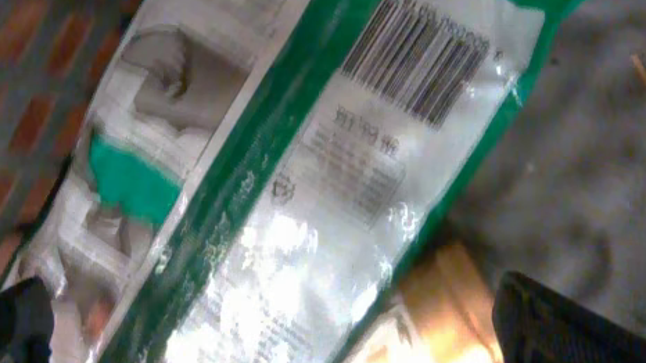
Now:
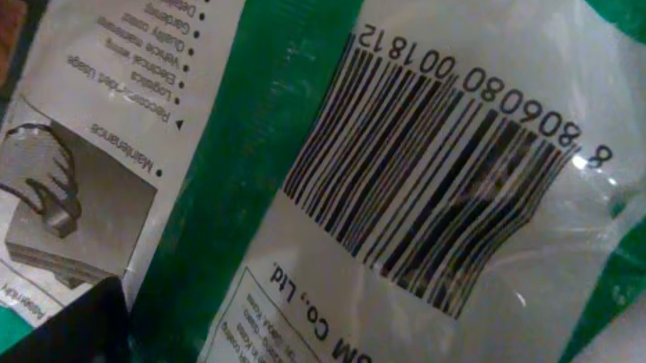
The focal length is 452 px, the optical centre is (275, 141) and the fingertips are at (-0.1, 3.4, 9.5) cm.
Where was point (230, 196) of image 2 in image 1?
[303, 75]
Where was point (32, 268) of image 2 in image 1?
[152, 117]
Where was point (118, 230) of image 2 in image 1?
[218, 95]
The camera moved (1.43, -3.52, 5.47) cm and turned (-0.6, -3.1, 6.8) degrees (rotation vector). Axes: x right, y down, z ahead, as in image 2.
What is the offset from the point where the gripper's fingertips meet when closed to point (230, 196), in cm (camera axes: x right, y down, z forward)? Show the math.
Same point in image 1: (303, 75)
Lens distortion: small
Without the rotation = (303, 75) rotated by (0.6, 3.1, -6.8) degrees = (319, 66)
Parallax in y = 66 - 196 = -130 px
Pixels from centre = 66 - 141 = -75 px
Depth = (focal length * move down - pixels from centre * move ahead) / parallax = (452 * (-3.52) - (-75) * 5.47) / (-130) = (-1591.04 - (-410.25)) / (-130) = -1180.79 / (-130) = 9.1 cm
Right of the camera = (x - centre x) * depth / focal length = (230 - 275) * 9.1 / 452 = -0.9 cm
Down from the camera = (y - centre y) * depth / focal length = (196 - 141) * 9.1 / 452 = 1.1 cm
Offset = (right, down, depth) - fingertips = (-0.9, 1.1, 9.1) - (-0.1, 3.4, 9.5) = (-0.8, -2.3, -0.4) cm
Is that point where the fingertips would close? no
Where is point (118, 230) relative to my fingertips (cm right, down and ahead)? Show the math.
Same point in image 1: (218, 95)
Lens distortion: small
Without the rotation = (218, 95) rotated by (0.6, 3.1, -6.8) degrees = (237, 96)
Parallax in y = 96 - 230 = -134 px
Pixels from centre = 96 - 141 = -45 px
Depth = (focal length * move down - pixels from centre * move ahead) / parallax = (452 * (-3.52) - (-45) * 5.47) / (-134) = (-1591.04 - (-246.15)) / (-134) = -1344.89 / (-134) = 10.0 cm
Right of the camera = (x - centre x) * depth / focal length = (118 - 275) * 10.0 / 452 = -3.5 cm
Down from the camera = (y - centre y) * depth / focal length = (230 - 141) * 10.0 / 452 = 2.0 cm
Offset = (right, down, depth) - fingertips = (-3.5, 2.0, 10.0) - (-0.1, 3.4, 9.5) = (-3.4, -1.4, 0.5) cm
Is that point where the fingertips would close? maybe
